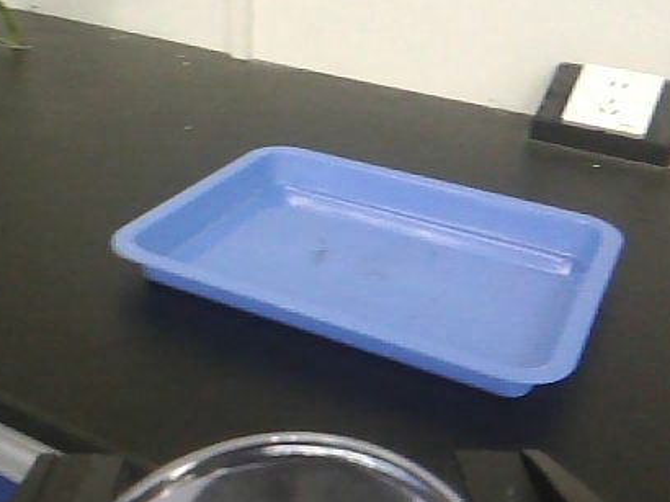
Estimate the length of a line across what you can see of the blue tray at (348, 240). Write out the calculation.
Real size: about 32.5 cm
Opposite edges: (190, 188), (592, 321)
Apparent size = sqrt((592 - 190)^2 + (321 - 188)^2) = 423 px
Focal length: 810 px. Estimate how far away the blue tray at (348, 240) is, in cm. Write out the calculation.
Distance from the camera = focal length * real size / apparent size = 810 * 32.5 / 423 = 62.2 cm
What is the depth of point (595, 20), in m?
0.907
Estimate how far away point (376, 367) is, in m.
0.519
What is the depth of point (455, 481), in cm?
11.3
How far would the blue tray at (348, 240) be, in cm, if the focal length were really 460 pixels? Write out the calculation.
Distance from the camera = focal length * real size / apparent size = 460 * 32.5 / 423 = 35.3 cm
